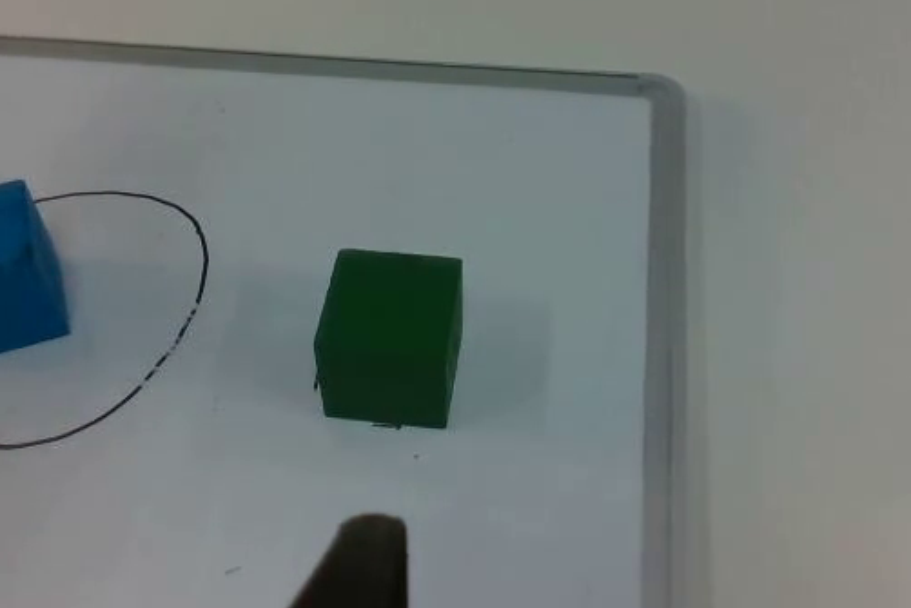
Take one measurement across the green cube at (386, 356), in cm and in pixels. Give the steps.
Real span ~ 6.8 cm
Opposite edges: (381, 426), (395, 252)
Span in the image = sqrt((395 - 381)**2 + (426 - 252)**2) = 175 px
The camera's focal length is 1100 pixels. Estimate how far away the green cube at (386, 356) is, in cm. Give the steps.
Depth = focal length * real span / span in the image = 1100 * 6.8 / 175 = 42.7 cm
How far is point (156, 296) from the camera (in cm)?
48.0
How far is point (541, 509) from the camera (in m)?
0.404
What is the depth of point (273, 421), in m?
0.434
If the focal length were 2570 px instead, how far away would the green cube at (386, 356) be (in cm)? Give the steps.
Depth = focal length * real span / span in the image = 2570 * 6.8 / 175 = 99.9 cm
